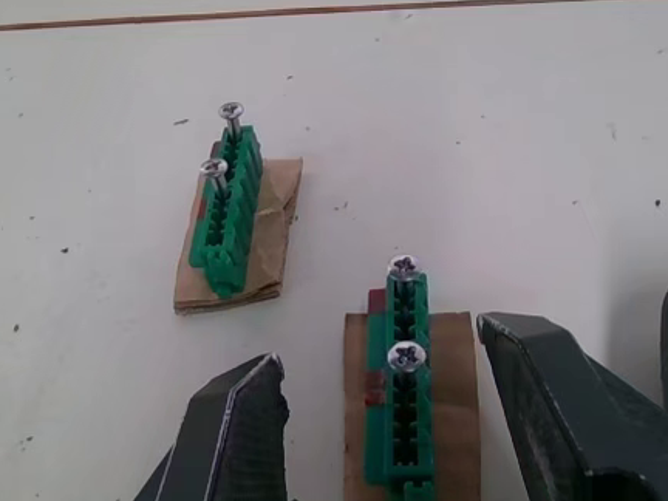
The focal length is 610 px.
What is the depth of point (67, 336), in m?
0.127
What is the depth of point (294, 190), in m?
0.143
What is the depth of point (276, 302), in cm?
12.9
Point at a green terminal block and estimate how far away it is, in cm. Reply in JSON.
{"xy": [399, 452], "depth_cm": 9.8}
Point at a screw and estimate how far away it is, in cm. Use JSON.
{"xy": [405, 354], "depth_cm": 10.2}
